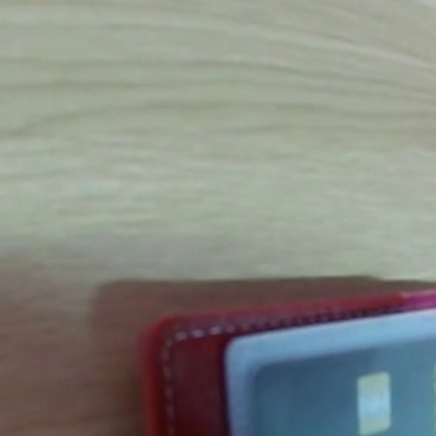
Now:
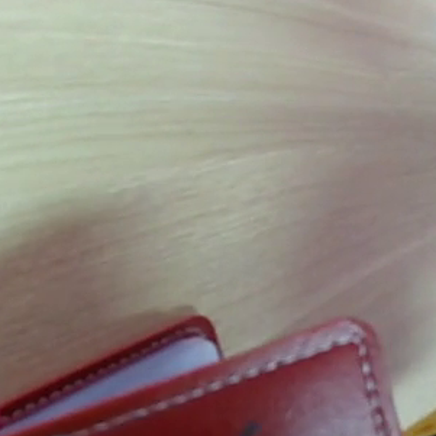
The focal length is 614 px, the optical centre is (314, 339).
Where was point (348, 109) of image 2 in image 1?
out of view
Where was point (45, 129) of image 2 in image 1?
out of view
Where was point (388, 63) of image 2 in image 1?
out of view
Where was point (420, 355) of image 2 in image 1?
out of view
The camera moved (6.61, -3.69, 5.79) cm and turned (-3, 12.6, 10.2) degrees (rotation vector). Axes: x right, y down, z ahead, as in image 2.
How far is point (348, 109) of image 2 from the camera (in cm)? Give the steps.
In image 1: out of view, so can't triangulate
Estimated depth: about 20.3 cm
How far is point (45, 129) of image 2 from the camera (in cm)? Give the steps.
In image 1: out of view, so can't triangulate
Estimated depth: about 11.1 cm
